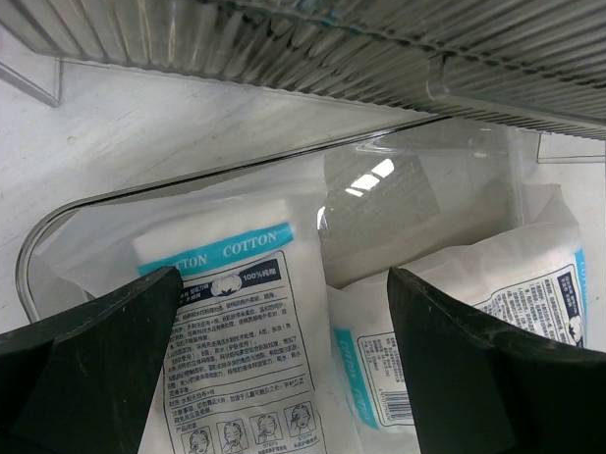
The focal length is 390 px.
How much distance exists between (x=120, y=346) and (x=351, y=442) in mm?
112

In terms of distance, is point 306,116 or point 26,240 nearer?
point 26,240

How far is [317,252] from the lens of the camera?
146 millimetres

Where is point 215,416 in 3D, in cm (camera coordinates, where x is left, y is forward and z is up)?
(3.1, 13.4, -6.7)

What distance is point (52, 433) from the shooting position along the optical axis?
7.4 centimetres

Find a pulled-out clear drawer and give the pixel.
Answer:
(47, 239)

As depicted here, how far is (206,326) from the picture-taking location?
13.4 centimetres

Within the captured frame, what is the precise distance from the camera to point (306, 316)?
0.454 ft

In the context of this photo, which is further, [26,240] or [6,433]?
[26,240]

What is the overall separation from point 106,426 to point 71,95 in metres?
0.116

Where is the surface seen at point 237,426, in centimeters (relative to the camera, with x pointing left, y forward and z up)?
(2.4, 13.6, -7.2)

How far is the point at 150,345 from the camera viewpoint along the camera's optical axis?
0.399ft

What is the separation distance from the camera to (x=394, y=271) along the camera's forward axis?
0.470ft

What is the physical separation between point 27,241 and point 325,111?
0.133m

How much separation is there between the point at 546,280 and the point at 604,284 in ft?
0.420

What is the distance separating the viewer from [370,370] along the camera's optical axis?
6.61 inches

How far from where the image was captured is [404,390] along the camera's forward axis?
0.169 m

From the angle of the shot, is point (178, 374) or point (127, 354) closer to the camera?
point (127, 354)
